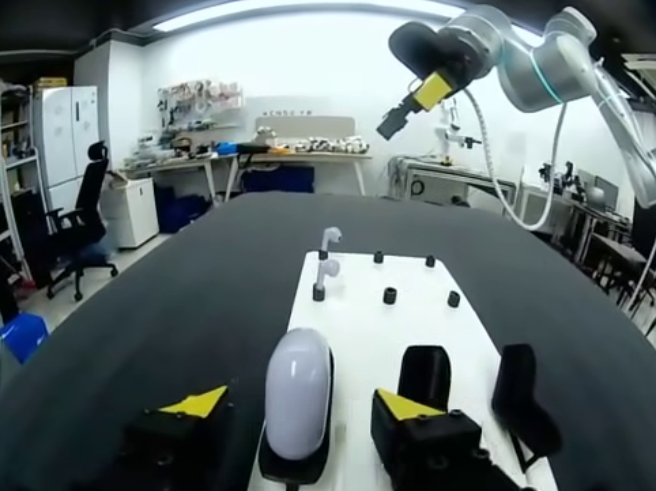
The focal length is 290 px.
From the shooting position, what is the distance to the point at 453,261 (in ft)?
1.139

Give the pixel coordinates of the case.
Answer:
(300, 392)

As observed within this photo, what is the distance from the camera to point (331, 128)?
285.3cm

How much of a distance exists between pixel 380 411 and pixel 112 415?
16.0 centimetres

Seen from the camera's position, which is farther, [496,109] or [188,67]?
[188,67]

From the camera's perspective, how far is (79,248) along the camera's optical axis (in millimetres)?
1618

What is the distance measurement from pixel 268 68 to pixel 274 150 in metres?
1.113

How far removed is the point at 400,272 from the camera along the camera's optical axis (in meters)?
0.291

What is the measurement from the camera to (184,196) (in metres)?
2.891

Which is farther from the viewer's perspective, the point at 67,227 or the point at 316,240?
the point at 67,227

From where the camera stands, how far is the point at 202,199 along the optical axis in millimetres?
2785

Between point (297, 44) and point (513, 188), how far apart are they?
8.558 feet

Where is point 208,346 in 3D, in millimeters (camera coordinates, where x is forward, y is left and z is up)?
(189, 87, -73)

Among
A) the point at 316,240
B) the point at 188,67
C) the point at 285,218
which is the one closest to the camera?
the point at 316,240

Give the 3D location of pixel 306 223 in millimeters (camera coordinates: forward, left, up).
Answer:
(461, 34, 35)

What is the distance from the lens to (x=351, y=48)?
2599mm

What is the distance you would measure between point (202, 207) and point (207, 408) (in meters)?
2.965

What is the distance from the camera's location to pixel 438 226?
491mm
